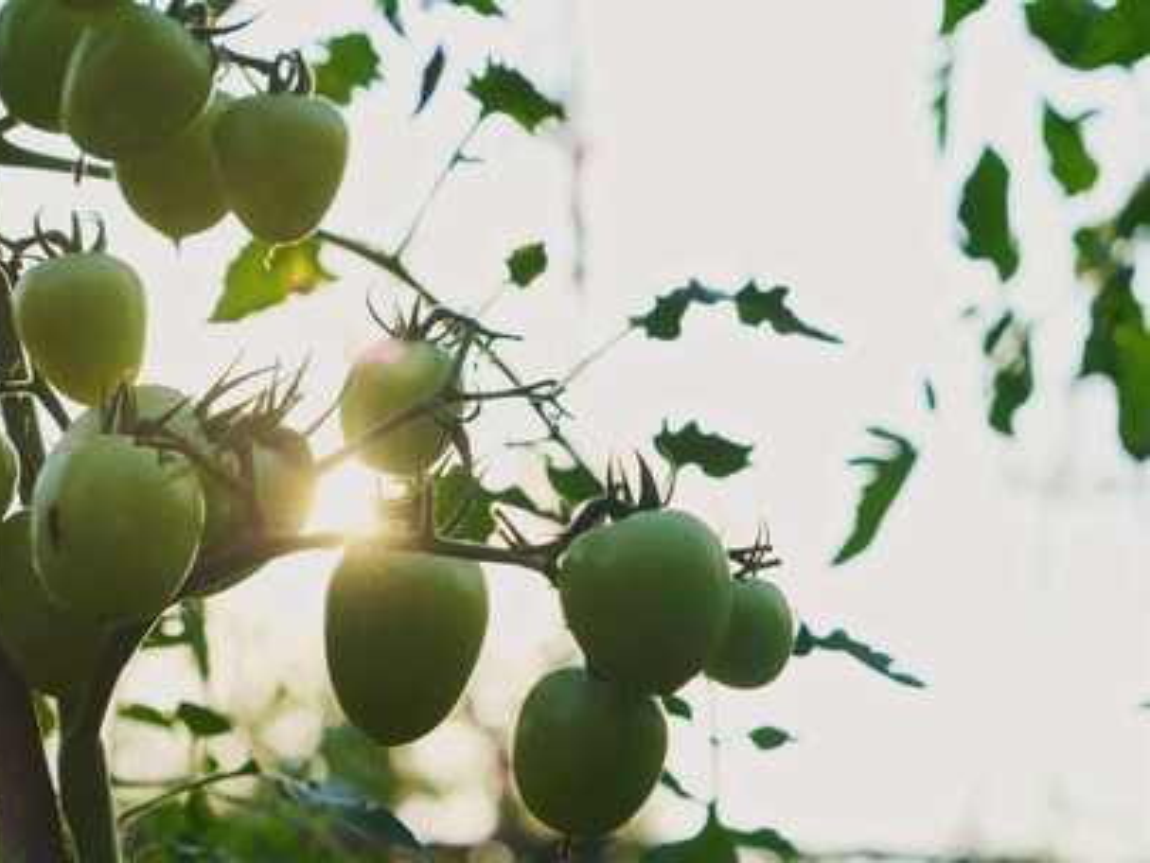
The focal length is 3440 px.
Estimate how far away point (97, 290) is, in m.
0.88
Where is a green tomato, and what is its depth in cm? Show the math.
Position in the image: (401, 637)
Endpoints: (384, 745), (415, 552)
Span in pixels = √((415 − 384)² + (745 − 552)²) = 195 px
Actual span ≈ 5.0 cm
Distance = focal length × actual span ÷ span in pixels = 3440 × 5.0 ÷ 195 = 88.2 cm
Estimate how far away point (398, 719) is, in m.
0.89
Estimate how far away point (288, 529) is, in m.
0.85
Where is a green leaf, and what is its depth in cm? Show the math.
Position in the image: (878, 489)
Endpoints: (841, 563), (898, 435)
Span in pixels = √((898 − 841)² + (563 − 435)²) = 140 px
Actual span ≈ 4.5 cm
Distance = focal length × actual span ÷ span in pixels = 3440 × 4.5 ÷ 140 = 110.6 cm
